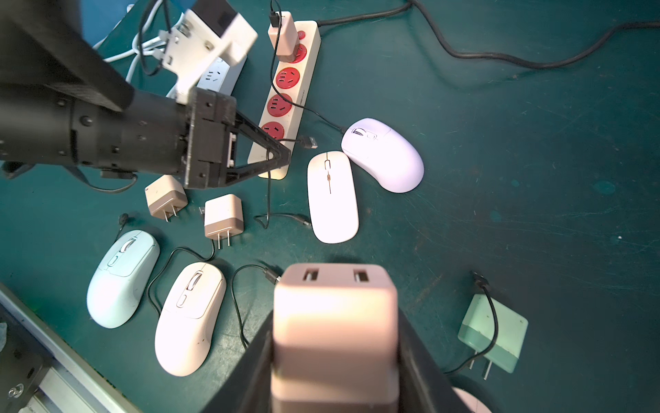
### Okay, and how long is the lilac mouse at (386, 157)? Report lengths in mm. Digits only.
112

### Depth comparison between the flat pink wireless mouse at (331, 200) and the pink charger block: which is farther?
flat pink wireless mouse

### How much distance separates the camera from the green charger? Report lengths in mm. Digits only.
211

